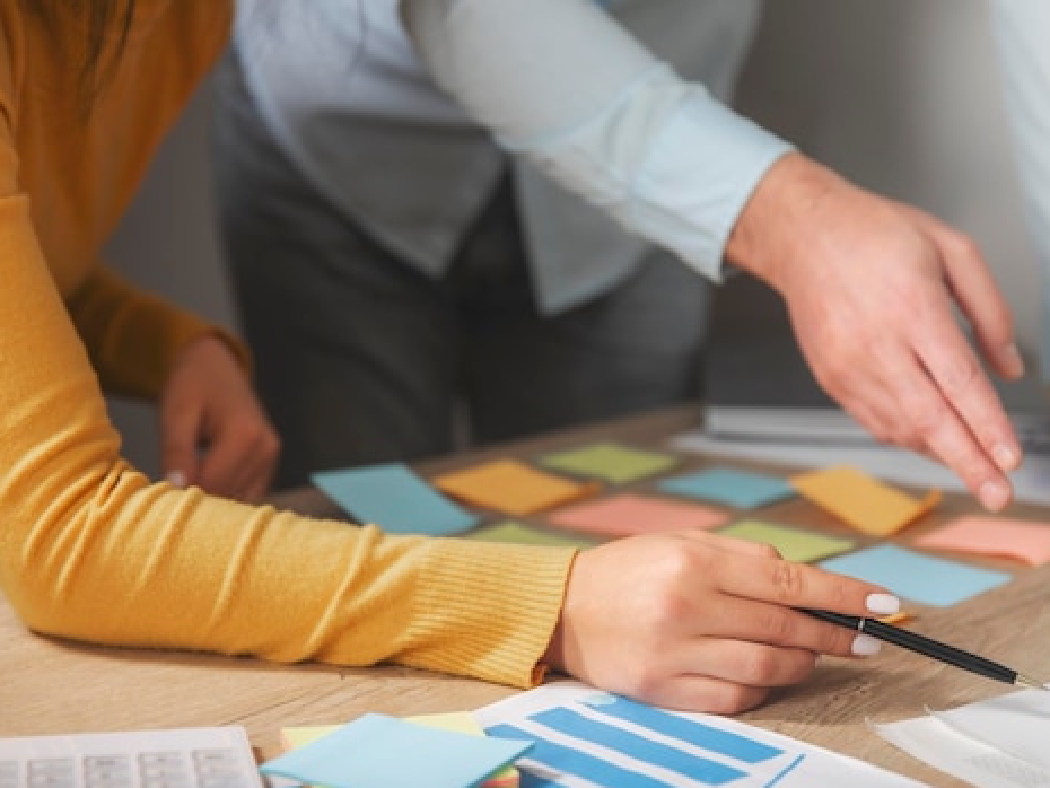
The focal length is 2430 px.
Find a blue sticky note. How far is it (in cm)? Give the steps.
Position in the image: (398, 764)
Opposite edges: (263, 764), (522, 755)
Size in the image = √((522 − 263)² + (764 − 755)²) = 259 px
Real size ≈ 9.7 cm
Depth = focal length × real size ÷ size in the image = 2430 × 9.7 ÷ 259 = 91.0 cm
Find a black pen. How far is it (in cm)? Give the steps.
Position in the image: (926, 646)
Opposite edges: (800, 608), (1046, 687)
Size in the image = √((1046 − 800)² + (687 − 608)²) = 258 px
Real size ≈ 10.6 cm
Depth = focal length × real size ÷ size in the image = 2430 × 10.6 ÷ 258 = 99.8 cm
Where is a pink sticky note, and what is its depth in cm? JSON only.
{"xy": [1005, 538], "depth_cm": 122.6}
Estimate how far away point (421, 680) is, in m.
1.024
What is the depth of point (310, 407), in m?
1.599
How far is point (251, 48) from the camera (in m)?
1.549
